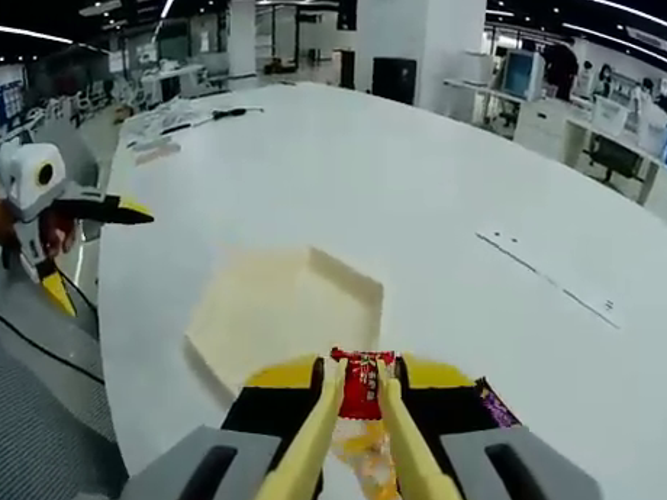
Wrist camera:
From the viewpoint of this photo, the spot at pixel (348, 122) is 97.0 centimetres away.
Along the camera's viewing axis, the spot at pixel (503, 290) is 36.9 centimetres out.
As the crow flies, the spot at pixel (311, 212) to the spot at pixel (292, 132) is 46.2 centimetres.
